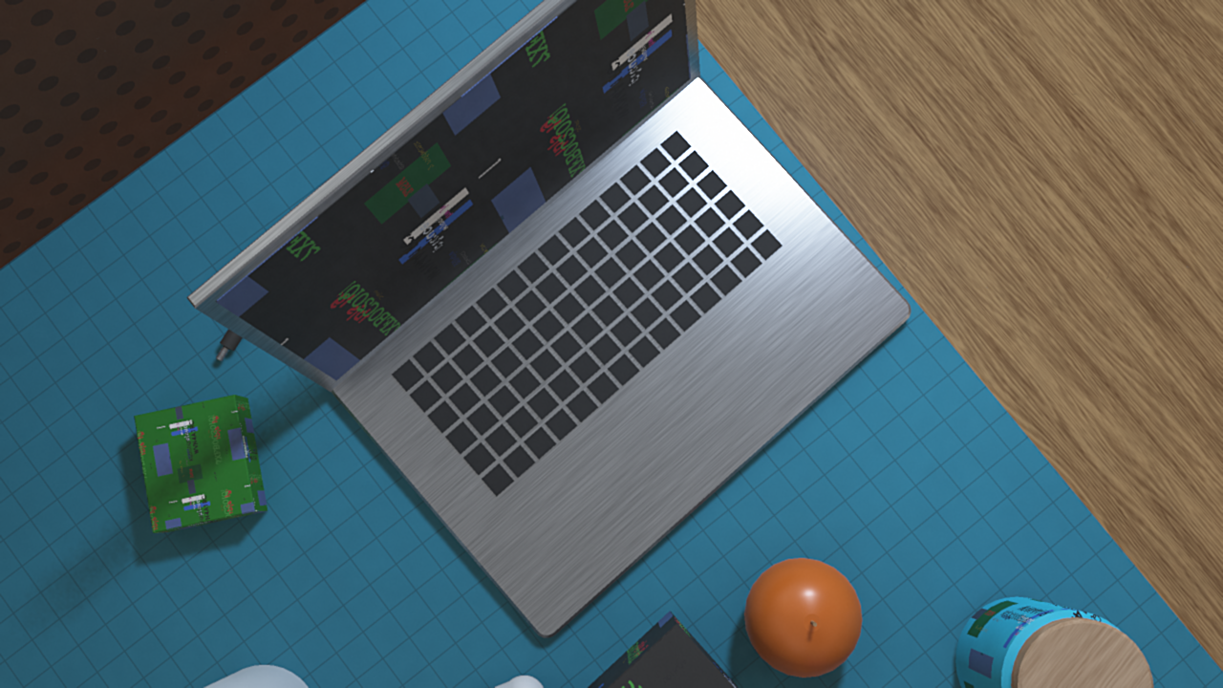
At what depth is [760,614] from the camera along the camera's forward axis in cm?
74.0

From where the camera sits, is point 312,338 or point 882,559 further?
point 882,559

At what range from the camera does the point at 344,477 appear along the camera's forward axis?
806mm

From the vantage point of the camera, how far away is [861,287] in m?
0.812

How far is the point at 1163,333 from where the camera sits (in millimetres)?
1596

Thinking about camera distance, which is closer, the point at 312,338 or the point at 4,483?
the point at 312,338

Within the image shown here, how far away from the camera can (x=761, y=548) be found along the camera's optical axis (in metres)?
0.800

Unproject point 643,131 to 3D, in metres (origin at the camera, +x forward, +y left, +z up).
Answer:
(0.826, -0.023, 0.150)

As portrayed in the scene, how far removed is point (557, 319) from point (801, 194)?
192 mm

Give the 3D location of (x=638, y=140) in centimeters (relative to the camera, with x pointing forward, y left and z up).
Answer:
(82.5, -1.9, 14.3)

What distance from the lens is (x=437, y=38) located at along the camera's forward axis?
2.778 feet

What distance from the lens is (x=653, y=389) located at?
2.632 feet

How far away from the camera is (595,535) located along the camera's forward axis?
0.789 m

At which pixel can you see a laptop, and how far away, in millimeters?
[564, 297], 809 millimeters

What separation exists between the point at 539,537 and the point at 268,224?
29.4 centimetres

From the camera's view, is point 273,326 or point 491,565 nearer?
point 273,326

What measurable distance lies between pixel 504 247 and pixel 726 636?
1.011 ft

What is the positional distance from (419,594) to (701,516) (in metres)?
0.200
